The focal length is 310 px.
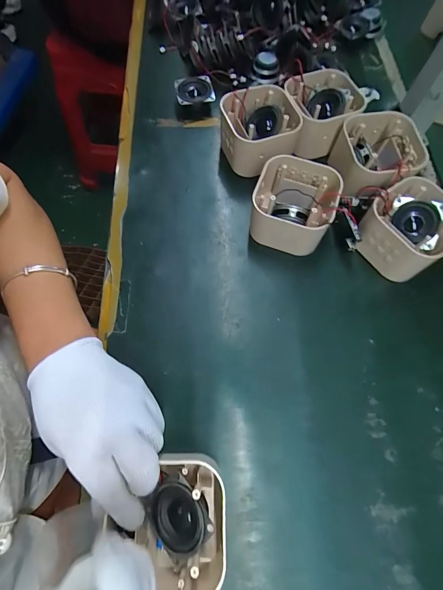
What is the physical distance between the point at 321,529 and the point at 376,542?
4.8 centimetres

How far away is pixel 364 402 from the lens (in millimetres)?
310

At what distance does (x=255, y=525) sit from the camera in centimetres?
27.2

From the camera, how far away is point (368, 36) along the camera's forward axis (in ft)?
1.696

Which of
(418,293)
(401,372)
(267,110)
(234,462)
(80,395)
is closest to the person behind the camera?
(80,395)

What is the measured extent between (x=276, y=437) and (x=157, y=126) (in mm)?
438

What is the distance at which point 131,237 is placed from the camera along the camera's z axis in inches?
14.70

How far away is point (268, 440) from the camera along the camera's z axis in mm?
301

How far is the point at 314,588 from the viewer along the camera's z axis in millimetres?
256

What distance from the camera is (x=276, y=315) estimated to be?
341 millimetres

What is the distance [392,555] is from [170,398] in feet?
0.778

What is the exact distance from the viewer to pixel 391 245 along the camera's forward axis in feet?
1.082

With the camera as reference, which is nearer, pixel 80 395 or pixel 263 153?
pixel 80 395

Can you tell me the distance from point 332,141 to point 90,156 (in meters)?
0.944

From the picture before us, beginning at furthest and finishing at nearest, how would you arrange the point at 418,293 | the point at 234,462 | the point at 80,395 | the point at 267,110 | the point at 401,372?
the point at 267,110, the point at 418,293, the point at 401,372, the point at 234,462, the point at 80,395

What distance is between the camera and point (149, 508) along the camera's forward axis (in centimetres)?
25.5

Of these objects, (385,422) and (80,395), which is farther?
(385,422)

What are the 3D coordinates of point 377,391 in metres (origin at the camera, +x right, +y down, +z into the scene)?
(0.159, 0.098, 0.314)

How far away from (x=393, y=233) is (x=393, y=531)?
0.914ft

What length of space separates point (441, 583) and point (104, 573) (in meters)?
0.289

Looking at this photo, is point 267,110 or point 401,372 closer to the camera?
point 401,372

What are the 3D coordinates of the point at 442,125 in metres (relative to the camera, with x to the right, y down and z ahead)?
(0.335, -0.258, 0.466)

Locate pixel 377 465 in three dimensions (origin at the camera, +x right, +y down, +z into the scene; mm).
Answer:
(148, 162, 291)
